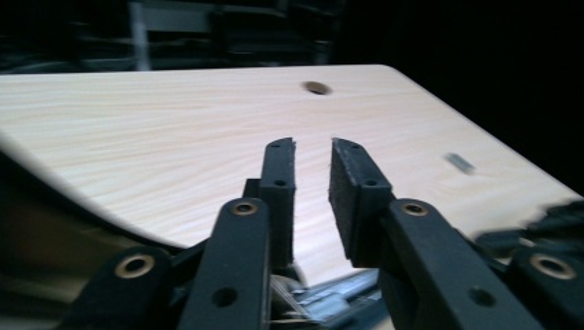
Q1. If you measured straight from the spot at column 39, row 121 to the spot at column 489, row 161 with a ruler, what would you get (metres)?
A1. 0.602 m

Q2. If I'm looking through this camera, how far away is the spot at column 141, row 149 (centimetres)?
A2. 33.0 cm

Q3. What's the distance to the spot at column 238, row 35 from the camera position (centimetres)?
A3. 118.1 cm

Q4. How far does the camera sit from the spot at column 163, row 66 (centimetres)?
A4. 169.6 cm

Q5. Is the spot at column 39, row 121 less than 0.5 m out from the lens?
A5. Yes

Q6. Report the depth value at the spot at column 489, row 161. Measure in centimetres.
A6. 45.7 cm

